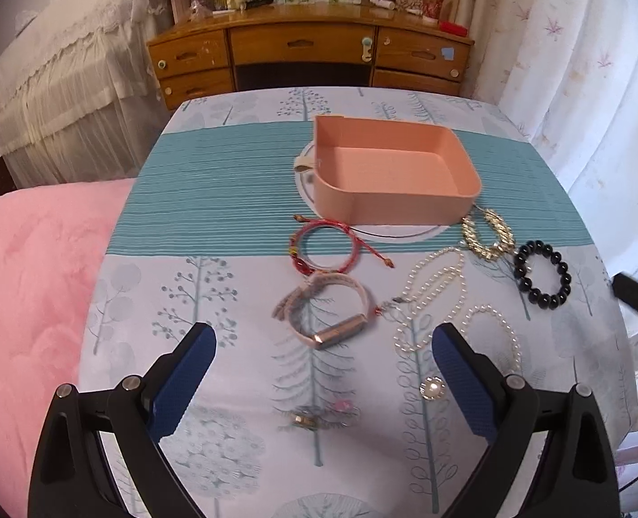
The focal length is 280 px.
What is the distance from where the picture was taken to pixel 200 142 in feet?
1.149

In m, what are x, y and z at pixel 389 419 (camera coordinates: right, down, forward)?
(0.053, 0.123, 0.180)

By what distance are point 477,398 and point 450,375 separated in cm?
2.2

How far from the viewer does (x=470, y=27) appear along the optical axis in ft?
2.009

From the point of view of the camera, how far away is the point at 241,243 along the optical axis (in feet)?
0.857

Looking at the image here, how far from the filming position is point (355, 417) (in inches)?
7.18

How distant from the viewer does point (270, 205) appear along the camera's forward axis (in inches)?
11.29

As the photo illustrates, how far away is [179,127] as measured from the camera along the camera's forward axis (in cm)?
37.6

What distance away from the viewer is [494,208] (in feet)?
0.943

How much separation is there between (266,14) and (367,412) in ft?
3.734

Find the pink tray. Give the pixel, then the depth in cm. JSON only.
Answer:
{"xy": [390, 172], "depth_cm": 31.0}

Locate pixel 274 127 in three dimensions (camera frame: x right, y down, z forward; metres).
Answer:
(-0.065, -0.190, 0.363)

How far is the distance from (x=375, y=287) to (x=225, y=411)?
16.5cm

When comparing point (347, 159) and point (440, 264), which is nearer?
point (440, 264)

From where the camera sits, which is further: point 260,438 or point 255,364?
point 255,364

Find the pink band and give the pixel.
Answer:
(327, 316)

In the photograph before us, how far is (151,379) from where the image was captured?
0.070 metres

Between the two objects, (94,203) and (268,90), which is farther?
(94,203)

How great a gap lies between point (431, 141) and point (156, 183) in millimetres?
369
